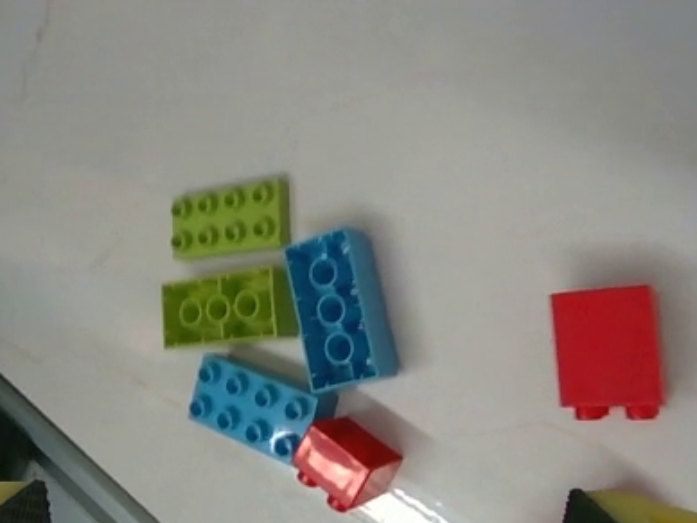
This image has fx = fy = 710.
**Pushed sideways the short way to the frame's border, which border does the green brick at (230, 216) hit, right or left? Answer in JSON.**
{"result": "left"}

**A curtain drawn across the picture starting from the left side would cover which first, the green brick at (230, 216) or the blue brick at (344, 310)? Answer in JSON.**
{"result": "the green brick"}

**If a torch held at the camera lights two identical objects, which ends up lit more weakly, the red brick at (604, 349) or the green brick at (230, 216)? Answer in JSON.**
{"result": "the green brick"}

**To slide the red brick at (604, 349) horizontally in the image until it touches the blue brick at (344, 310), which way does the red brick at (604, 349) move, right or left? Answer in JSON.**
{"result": "left"}

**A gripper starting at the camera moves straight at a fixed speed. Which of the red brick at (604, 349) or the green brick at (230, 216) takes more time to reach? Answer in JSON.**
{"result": "the green brick"}

